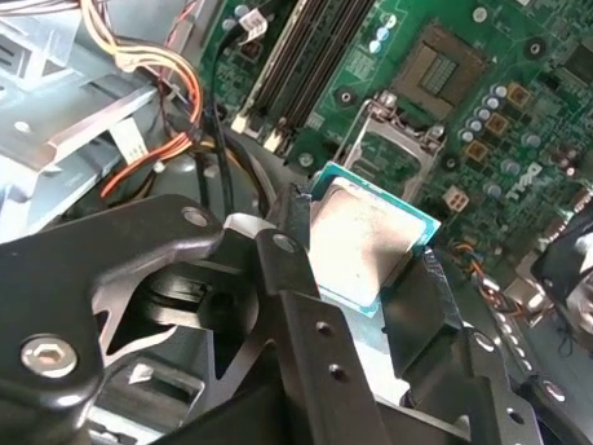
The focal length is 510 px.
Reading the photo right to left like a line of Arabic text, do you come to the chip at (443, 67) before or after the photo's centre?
before

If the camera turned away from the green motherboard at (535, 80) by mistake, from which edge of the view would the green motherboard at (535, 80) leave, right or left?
right

